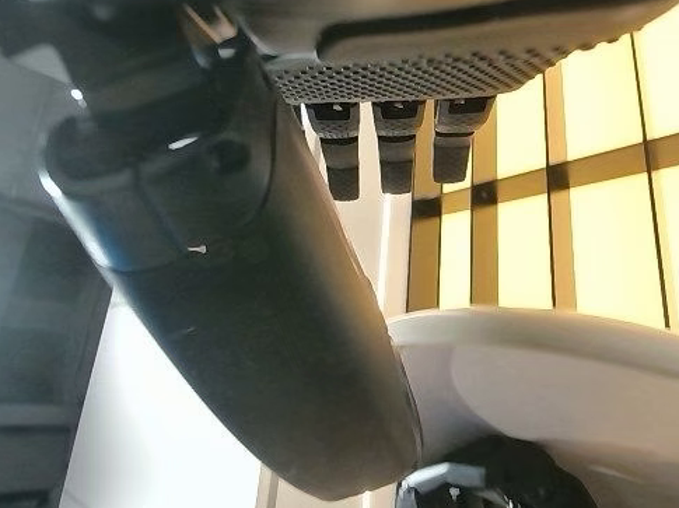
The point at (650, 466) appears at a camera distance of 165 millimeters.
Looking through the camera, the point at (217, 335) is about 63 millimeters away.
Of the point at (493, 448) and the point at (370, 466), the more distant from the viewpoint is the point at (493, 448).
From the viewpoint of this photo, the point at (328, 307) is 64 millimeters away.
Along the camera's viewing axis, the point at (209, 182) is 52 millimeters out.
From where the picture was taken, the point at (209, 372) is about 67 millimeters away.
